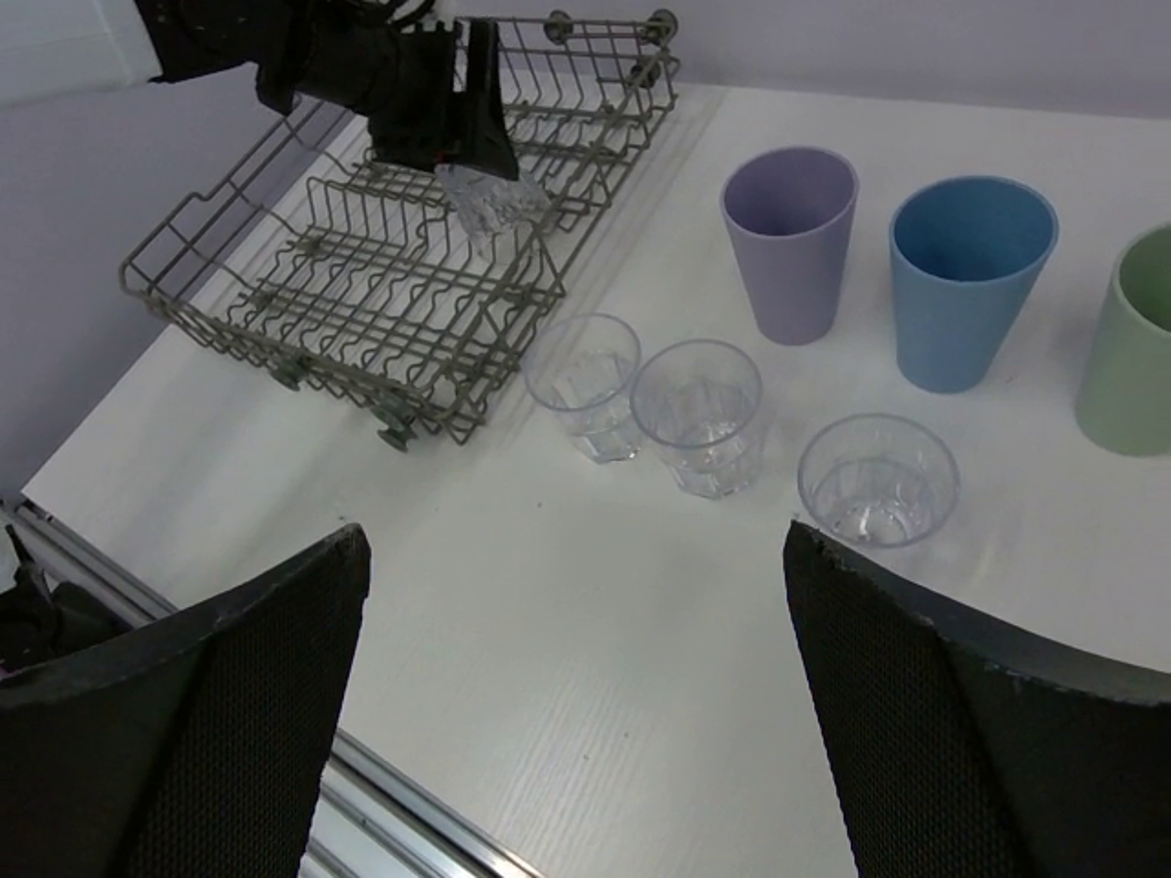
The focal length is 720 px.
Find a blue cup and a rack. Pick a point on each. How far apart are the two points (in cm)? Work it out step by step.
Blue cup: pixel (974, 238), depth ≈ 45.0 cm
Rack: pixel (363, 300), depth ≈ 71.6 cm
Offset in the image plane ≈ 46.9 cm
Depth offset = 71.6 − 45.0 = 26.6 cm
Distance = √(offset in the image plane² + depth offset²) = √(46.9² + 26.6²) = 53.9 cm
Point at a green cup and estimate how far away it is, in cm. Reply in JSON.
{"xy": [1124, 397], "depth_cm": 39.8}
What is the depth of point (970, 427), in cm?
47.8
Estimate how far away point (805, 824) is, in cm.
39.1
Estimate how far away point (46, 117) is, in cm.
69.1
